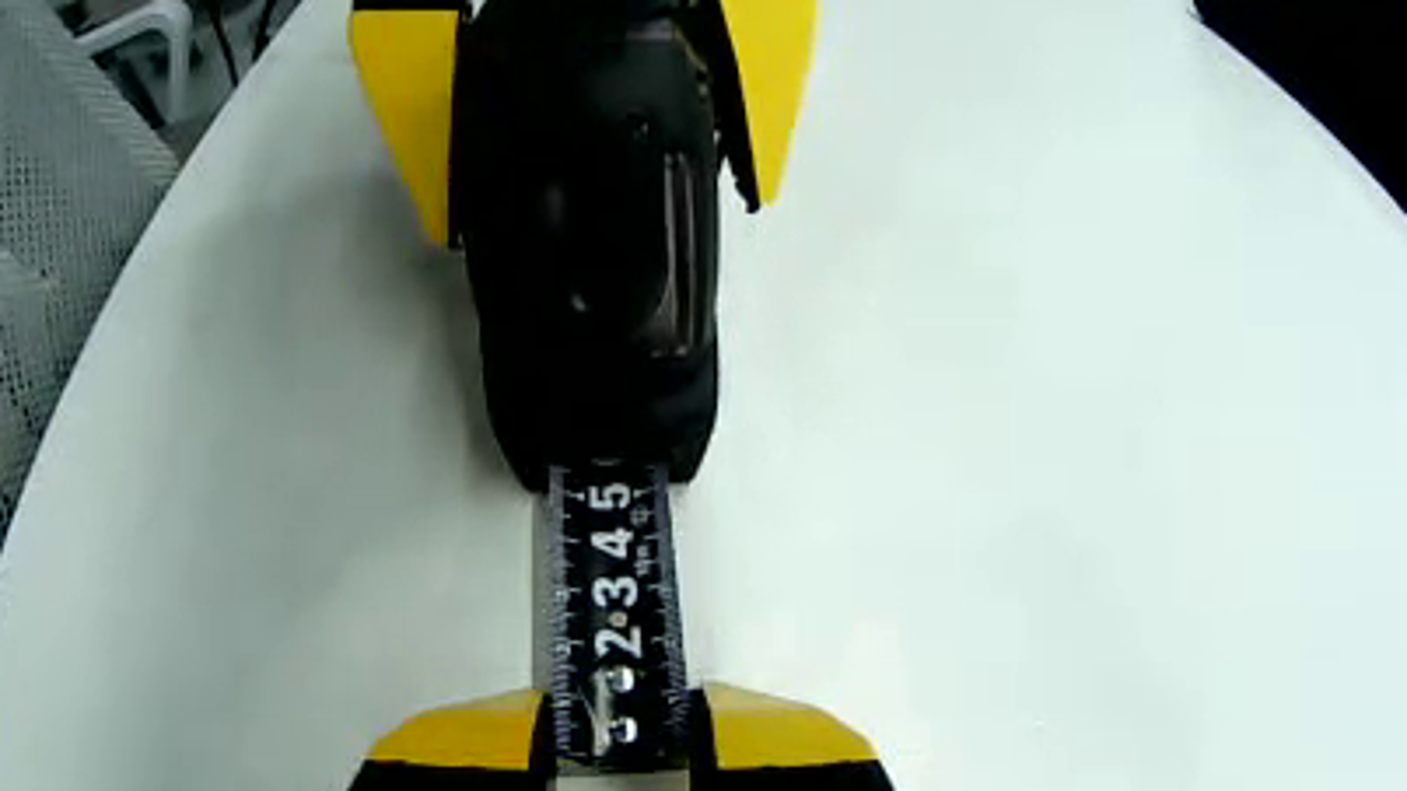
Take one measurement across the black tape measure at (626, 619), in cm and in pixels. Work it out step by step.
Actual size ≈ 2.3 cm
Edges: (551, 619), (677, 619)
Apparent size = 677 − 551 = 126 px
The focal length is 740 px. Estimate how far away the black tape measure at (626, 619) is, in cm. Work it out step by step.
Distance from the camera = focal length × actual size ÷ apparent size = 740 × 2.3 ÷ 126 = 13.5 cm
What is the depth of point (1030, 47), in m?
0.286
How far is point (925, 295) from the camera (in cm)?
18.5
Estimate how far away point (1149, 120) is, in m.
0.247
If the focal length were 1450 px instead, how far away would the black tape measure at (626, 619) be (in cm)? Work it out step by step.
Distance from the camera = focal length × actual size ÷ apparent size = 1450 × 2.3 ÷ 126 = 26.5 cm
